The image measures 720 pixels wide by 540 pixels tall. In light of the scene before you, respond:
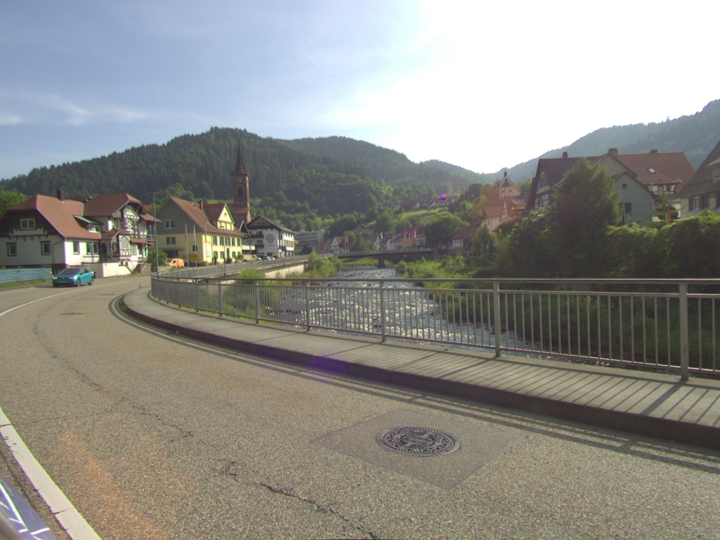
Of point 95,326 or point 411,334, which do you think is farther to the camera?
point 95,326

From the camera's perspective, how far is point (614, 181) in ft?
157

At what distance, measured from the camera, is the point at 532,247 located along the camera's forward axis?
47880 millimetres

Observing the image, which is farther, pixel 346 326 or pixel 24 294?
pixel 24 294

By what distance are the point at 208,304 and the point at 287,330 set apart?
5.29 meters

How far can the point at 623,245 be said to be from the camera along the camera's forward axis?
120 ft

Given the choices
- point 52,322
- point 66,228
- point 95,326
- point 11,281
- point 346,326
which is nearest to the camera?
point 346,326

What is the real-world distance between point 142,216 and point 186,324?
59453 mm

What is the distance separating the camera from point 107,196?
62556mm

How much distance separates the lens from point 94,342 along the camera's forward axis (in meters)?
11.1

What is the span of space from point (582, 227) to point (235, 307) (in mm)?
36724

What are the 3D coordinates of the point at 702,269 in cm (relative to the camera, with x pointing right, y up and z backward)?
(2435, 4, -3194)

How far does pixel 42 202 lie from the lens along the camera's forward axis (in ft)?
175

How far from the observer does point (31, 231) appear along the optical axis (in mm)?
51677

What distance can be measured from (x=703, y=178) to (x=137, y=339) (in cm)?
5636

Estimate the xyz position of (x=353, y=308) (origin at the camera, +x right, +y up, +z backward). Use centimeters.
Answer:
(-12, -78, -919)

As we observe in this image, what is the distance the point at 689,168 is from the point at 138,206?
75421 mm

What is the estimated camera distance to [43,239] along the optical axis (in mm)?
51561

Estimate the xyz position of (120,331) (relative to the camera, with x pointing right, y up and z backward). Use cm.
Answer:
(-712, -178, -1334)

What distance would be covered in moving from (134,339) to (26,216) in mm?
52653

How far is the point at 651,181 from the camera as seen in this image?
5757 centimetres

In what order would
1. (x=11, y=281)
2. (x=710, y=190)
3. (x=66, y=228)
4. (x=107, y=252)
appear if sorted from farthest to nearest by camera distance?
(x=107, y=252) → (x=66, y=228) → (x=710, y=190) → (x=11, y=281)
